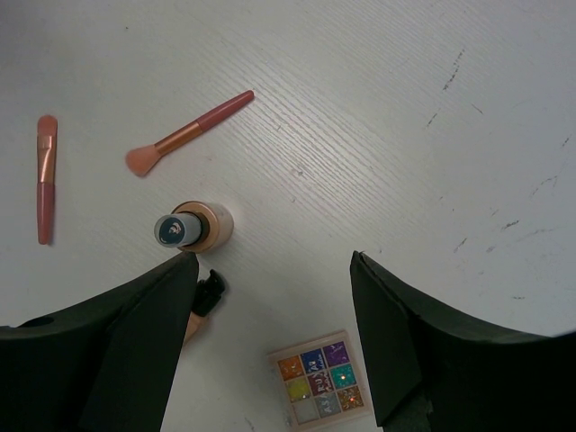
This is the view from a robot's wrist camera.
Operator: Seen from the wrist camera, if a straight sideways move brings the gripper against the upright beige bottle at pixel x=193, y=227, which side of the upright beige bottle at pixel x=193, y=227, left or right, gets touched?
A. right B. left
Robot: A
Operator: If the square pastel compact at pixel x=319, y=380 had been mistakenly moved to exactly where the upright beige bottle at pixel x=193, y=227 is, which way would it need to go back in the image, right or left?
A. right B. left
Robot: A
